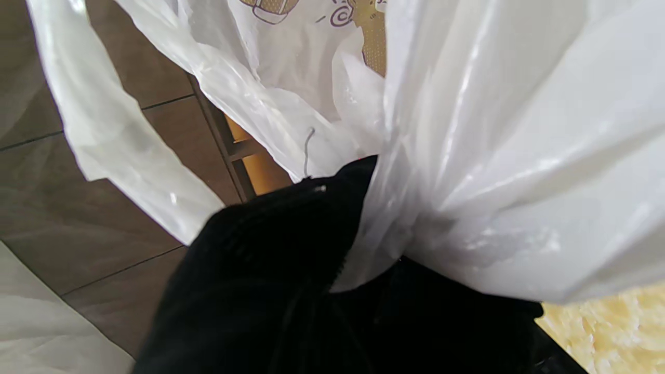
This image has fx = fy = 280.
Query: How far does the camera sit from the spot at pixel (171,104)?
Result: 40.3 cm
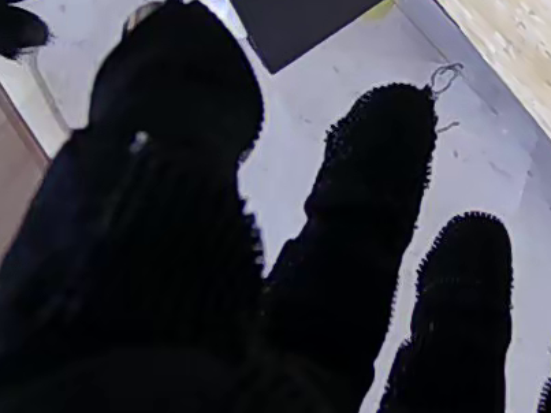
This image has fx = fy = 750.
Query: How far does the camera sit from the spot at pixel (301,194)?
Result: 54.7 cm
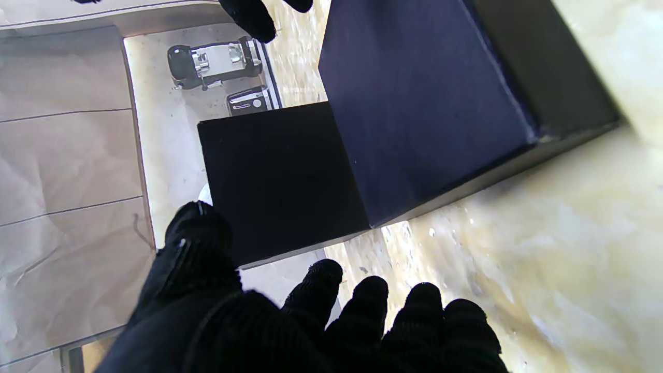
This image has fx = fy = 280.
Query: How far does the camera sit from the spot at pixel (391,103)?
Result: 14.4 cm
